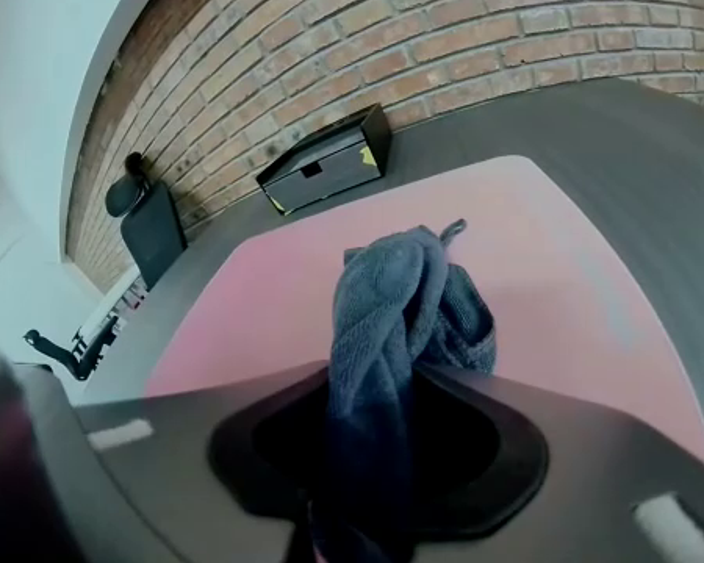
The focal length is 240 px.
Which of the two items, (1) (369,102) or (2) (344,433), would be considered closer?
(2) (344,433)

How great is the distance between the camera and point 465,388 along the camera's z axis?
0.247 feet

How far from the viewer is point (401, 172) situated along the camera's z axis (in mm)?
298

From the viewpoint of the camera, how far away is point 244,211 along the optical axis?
57.7 cm

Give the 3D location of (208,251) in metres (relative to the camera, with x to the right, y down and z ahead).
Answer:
(-0.319, -0.060, 0.491)

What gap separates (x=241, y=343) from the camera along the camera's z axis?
21.1 centimetres

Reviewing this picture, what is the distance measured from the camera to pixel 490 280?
0.130 meters

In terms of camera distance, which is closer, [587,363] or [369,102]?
[587,363]

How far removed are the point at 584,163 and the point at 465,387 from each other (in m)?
0.236

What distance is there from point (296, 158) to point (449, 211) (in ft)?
1.165

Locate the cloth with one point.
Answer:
(404, 307)

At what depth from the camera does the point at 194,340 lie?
0.845 feet

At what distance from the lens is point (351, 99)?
44.5 cm

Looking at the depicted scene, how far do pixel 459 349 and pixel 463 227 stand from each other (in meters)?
0.105

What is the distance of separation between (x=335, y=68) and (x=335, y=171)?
1.029 feet

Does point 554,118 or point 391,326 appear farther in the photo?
point 554,118

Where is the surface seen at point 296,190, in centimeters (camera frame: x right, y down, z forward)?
(-9.1, -14.4, 35.8)

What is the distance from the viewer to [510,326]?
0.108m
